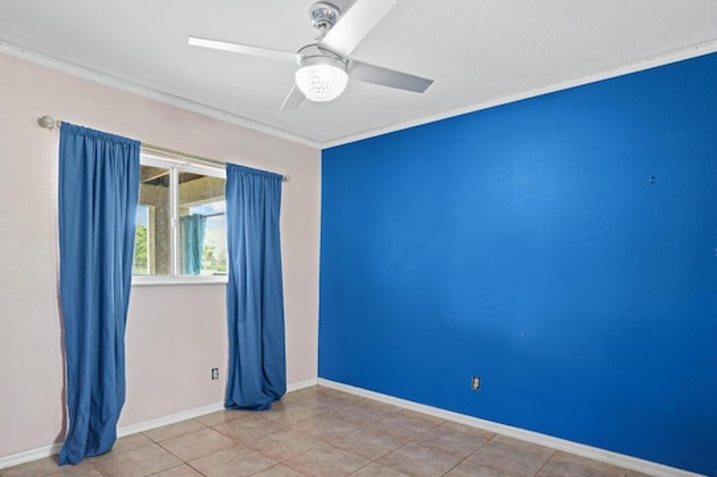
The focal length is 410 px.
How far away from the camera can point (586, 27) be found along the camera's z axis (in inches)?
98.5

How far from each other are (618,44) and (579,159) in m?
0.77

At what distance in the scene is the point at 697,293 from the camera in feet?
8.79

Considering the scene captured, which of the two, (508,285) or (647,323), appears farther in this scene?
(508,285)

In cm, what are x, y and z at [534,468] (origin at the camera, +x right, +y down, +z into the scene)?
(119, 157, 279)

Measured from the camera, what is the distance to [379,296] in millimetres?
4187

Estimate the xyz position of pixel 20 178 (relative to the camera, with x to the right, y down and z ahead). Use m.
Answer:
(-2.24, -0.40, 2.60)

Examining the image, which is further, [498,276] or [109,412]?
[498,276]

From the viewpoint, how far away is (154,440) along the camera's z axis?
9.80 ft

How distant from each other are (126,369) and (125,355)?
124 millimetres

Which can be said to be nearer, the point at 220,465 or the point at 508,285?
the point at 220,465

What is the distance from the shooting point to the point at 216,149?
147 inches

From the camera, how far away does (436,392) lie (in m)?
3.74

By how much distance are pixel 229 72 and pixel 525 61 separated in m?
2.09

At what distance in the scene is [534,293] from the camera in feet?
10.8

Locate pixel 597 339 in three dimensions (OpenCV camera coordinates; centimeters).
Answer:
(170, 73, 299)

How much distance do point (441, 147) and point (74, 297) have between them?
10.5 ft

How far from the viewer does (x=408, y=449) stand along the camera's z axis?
3.03 metres

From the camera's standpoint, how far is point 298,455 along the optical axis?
2.86 meters

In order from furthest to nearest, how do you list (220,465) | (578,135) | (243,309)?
(243,309) → (578,135) → (220,465)

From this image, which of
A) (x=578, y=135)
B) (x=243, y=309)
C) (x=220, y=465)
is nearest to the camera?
(x=220, y=465)

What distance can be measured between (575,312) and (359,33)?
2473 millimetres

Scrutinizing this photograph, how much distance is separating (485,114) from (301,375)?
10.6 feet
